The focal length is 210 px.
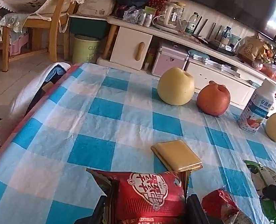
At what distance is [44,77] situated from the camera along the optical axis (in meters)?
0.36

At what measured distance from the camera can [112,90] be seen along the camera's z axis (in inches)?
16.60

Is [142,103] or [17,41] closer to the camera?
[142,103]

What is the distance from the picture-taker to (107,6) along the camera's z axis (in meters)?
1.42

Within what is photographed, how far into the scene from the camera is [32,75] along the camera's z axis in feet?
4.35

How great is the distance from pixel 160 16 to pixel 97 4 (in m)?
0.49

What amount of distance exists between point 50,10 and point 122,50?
0.60 m

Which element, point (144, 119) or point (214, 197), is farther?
point (144, 119)

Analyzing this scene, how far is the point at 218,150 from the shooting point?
344mm

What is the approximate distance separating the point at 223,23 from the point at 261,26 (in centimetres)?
35.6

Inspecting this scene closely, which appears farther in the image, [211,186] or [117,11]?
[117,11]

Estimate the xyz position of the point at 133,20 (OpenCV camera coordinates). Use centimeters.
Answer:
(-3.4, -65.2, 134.2)

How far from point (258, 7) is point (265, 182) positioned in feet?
5.84

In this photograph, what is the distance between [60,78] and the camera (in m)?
0.42

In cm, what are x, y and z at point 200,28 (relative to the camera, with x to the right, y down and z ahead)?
(51.9, -74.2, 161.4)

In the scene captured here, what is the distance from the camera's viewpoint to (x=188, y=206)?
0.329ft

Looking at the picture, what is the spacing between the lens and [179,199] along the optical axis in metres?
0.10
